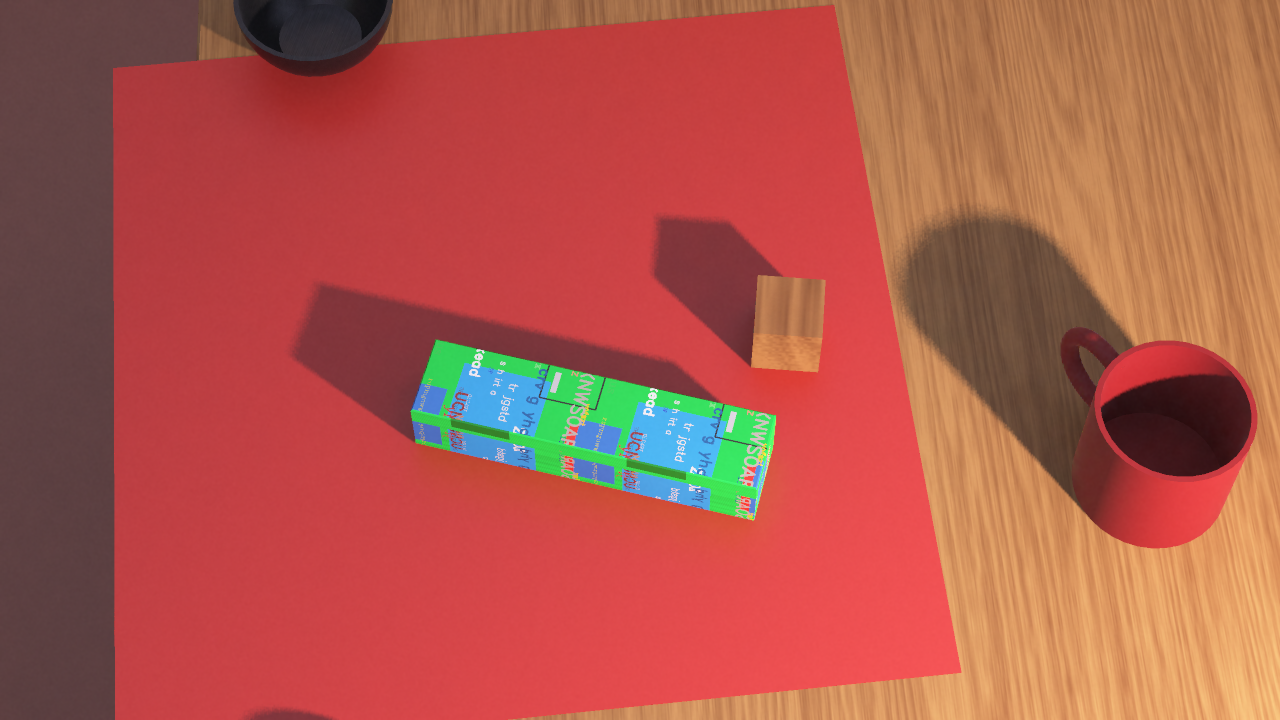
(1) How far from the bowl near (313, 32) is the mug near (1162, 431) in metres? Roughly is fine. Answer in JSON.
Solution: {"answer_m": 0.5}
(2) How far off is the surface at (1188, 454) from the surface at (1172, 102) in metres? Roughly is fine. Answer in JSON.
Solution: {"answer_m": 0.2}
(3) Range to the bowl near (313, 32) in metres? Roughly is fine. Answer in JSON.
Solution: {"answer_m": 1.4}
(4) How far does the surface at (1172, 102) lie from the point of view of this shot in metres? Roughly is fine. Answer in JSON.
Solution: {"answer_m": 1.4}
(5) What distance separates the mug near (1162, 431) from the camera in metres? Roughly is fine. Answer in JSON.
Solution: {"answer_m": 1.3}
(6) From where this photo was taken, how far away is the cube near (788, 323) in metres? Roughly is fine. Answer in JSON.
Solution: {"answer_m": 1.3}
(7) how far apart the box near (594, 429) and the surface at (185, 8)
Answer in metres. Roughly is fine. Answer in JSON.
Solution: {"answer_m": 1.3}
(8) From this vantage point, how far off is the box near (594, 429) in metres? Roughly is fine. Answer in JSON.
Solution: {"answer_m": 1.3}
